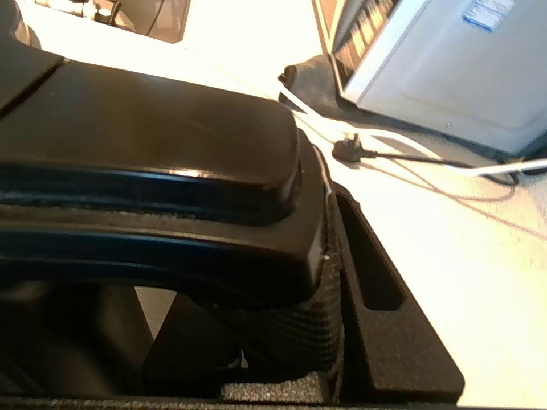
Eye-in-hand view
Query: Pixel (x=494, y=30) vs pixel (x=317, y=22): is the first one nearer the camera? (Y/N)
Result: Y
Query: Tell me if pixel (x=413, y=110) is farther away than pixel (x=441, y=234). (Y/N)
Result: Y
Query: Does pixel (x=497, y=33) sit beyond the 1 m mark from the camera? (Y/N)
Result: N
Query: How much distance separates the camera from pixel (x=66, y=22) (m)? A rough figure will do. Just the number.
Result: 0.41
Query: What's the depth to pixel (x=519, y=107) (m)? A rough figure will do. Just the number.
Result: 0.56
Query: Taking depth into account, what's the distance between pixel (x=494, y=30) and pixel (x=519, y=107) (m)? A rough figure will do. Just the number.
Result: 0.15
